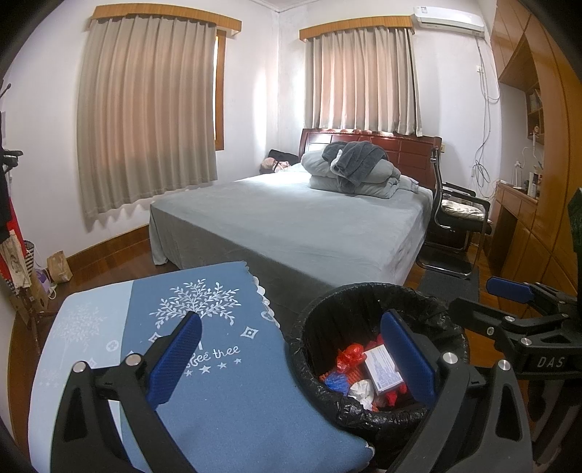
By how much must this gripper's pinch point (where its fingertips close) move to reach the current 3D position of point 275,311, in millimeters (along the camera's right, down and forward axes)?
(-62, 218, 728)

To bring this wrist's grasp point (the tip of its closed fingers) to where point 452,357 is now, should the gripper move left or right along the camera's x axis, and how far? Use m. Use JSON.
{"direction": "right", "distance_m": 0.064}

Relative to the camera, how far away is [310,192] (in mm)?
1647

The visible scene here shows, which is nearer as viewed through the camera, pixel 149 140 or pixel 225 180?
pixel 149 140

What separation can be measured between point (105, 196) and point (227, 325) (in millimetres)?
1944

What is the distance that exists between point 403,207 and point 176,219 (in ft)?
4.714

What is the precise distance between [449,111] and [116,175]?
3.313m

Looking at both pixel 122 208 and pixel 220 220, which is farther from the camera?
pixel 122 208

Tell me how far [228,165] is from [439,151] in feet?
7.968

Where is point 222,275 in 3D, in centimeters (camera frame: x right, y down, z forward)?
(-17.4, 7.0, 54.8)

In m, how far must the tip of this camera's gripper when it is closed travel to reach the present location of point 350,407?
0.205

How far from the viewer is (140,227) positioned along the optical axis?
1.854 m

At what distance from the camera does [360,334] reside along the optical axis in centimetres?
46.1

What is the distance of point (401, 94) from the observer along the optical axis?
5.709 feet

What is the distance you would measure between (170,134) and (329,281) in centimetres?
208.7

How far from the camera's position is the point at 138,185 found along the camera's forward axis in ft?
5.558

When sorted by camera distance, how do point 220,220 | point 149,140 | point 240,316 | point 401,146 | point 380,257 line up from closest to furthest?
point 240,316, point 380,257, point 220,220, point 149,140, point 401,146

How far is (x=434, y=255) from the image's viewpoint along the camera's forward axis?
5.268ft

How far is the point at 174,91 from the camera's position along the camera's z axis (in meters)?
1.583

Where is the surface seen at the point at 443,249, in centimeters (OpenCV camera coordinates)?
(139.6, 0.8, 169.5)

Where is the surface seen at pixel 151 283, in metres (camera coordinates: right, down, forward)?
(-0.363, 0.093, 0.494)

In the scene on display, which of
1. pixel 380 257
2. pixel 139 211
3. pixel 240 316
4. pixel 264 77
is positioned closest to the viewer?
pixel 240 316

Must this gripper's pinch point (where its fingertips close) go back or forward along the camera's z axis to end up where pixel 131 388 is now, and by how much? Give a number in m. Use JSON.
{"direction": "back", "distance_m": 0.080}

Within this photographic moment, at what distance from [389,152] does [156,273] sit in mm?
2510

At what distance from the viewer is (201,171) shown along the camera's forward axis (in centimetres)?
218.3

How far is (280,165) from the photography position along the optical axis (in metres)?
2.771

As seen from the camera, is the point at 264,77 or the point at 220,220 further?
the point at 264,77
